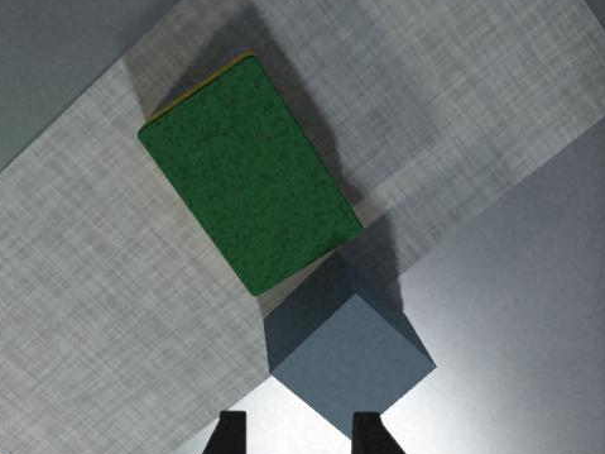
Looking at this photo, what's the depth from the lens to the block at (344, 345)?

Approx. 0.343 m

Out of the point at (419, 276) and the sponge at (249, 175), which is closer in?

The sponge at (249, 175)

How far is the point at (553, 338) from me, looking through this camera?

Approx. 0.434 m

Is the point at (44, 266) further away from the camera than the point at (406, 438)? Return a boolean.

False

